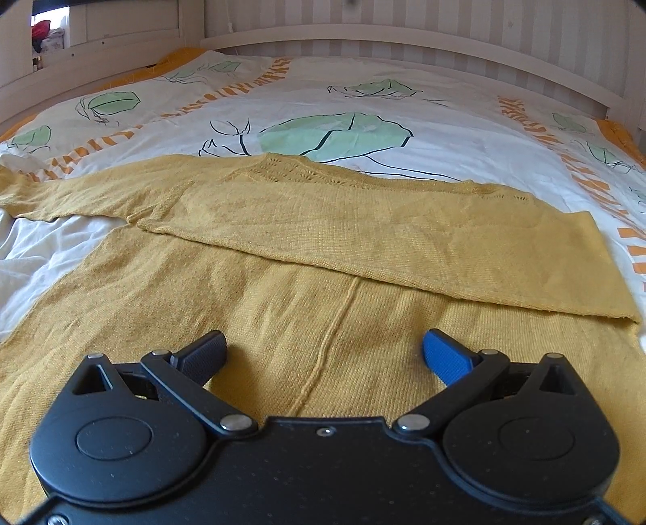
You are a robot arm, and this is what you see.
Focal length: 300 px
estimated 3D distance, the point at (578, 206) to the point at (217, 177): 40.5 cm
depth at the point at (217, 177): 27.7 cm
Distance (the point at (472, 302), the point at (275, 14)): 138.0 cm
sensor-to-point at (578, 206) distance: 25.7 cm
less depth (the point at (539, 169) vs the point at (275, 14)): the point at (539, 169)
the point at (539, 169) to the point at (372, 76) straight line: 75.9 cm
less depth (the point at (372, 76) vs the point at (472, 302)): the point at (472, 302)
